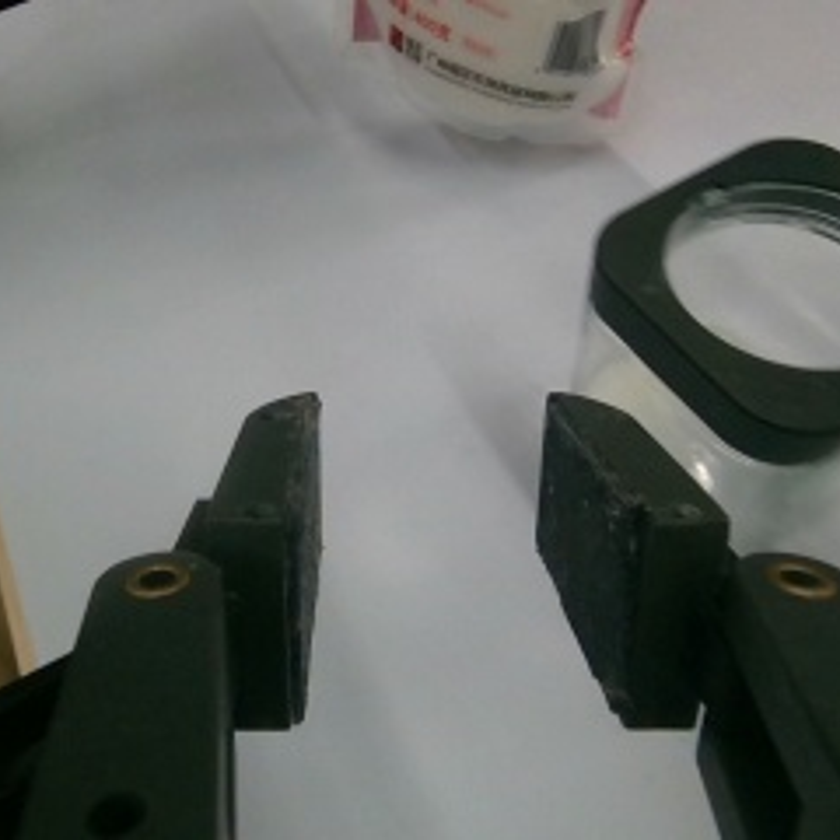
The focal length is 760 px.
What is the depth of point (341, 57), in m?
0.373
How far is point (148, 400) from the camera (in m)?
0.282
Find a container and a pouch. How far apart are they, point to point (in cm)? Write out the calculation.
Container: pixel (799, 295), depth ≈ 26.6 cm
Pouch: pixel (498, 57), depth ≈ 28.4 cm
Difference across the image ≈ 13.8 cm
Depth difference = 28.4 - 26.6 = 1.8 cm
Straight-line distance = √(difference across the image² + depth difference²) = √(13.8² + 1.8²) = 13.9 cm
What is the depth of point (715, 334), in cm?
16.5
